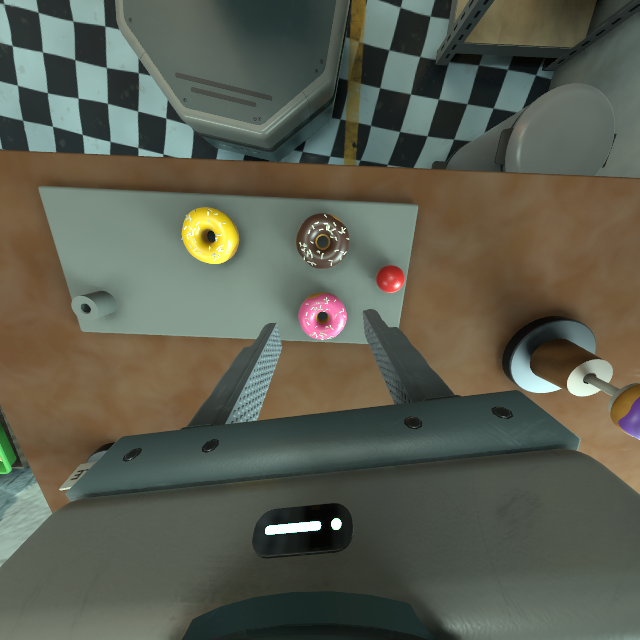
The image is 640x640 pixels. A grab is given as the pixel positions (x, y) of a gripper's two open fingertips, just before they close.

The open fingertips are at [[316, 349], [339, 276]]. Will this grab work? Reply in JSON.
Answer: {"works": true}

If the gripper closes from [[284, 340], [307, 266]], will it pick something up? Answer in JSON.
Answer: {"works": false, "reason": "slips"}

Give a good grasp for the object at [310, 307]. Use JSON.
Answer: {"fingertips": [[289, 314], [355, 313]]}

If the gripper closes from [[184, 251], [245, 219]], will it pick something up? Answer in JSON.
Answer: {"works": true}

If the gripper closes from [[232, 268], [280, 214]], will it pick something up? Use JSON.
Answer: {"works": false, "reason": "slips"}

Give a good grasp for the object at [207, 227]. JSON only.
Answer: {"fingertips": [[209, 194], [220, 273]]}

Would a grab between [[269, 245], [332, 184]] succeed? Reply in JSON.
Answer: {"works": false, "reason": "slips"}

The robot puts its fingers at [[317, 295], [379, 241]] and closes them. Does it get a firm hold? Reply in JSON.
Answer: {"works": false, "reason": "misses"}

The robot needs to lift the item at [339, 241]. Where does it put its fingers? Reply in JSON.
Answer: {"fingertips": [[286, 249], [359, 233]]}

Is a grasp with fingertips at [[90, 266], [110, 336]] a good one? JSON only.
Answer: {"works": true}

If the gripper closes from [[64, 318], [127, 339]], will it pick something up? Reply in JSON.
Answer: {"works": false, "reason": "misses"}

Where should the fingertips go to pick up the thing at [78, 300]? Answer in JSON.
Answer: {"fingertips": [[87, 281], [113, 324]]}

